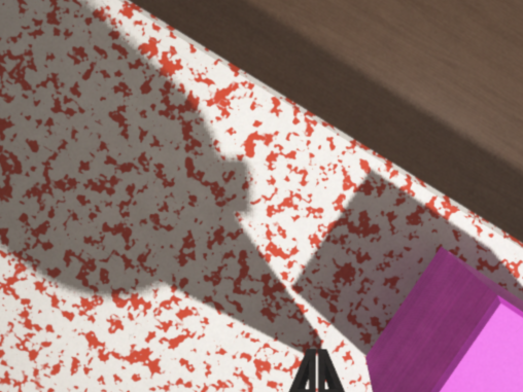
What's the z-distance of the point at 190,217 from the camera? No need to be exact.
16cm.
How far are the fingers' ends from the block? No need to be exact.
7cm.
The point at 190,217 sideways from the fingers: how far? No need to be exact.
5cm left.
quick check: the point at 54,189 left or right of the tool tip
Left.
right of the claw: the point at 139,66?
No.
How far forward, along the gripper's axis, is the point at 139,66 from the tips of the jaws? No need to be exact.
1cm.
